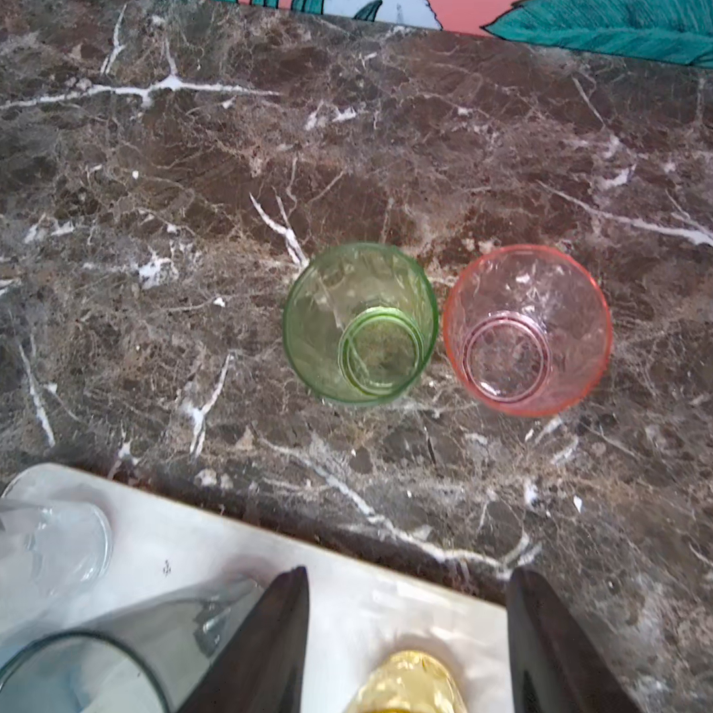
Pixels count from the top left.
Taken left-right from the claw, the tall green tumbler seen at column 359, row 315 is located 2.9 cm to the left.
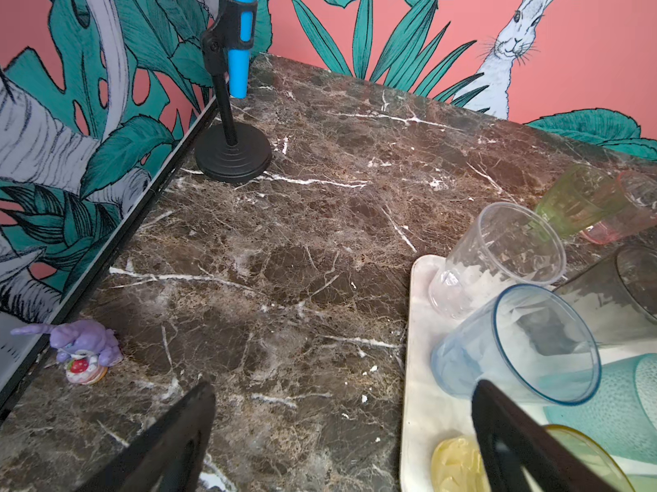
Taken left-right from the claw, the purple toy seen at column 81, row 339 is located 22.1 cm to the left.
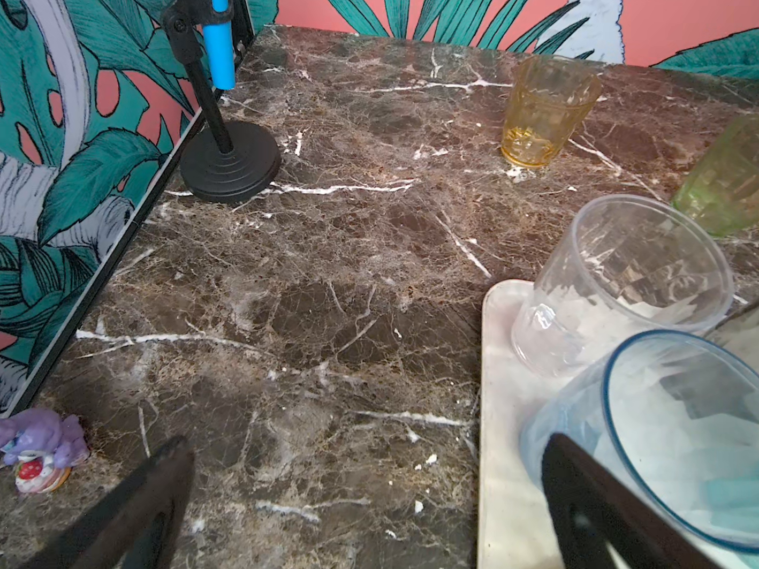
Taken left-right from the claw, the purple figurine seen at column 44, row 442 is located 21.3 cm to the left.
